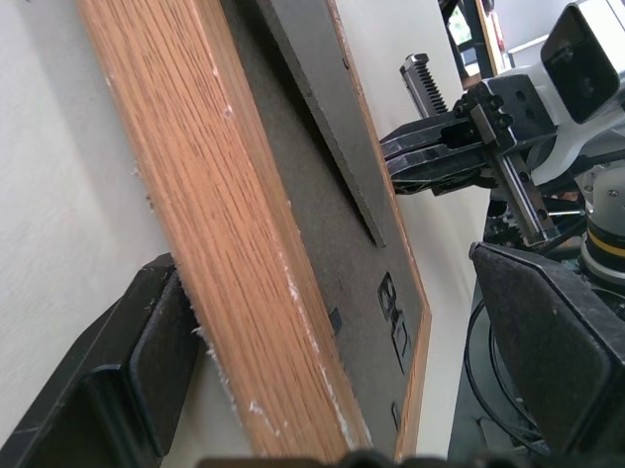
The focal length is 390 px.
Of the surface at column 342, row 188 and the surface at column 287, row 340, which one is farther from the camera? The surface at column 342, row 188
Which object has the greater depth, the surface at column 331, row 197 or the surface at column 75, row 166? The surface at column 331, row 197
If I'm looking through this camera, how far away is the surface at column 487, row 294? ~98 mm
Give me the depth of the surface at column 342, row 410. ~78 mm
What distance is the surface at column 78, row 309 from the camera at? ~82 mm
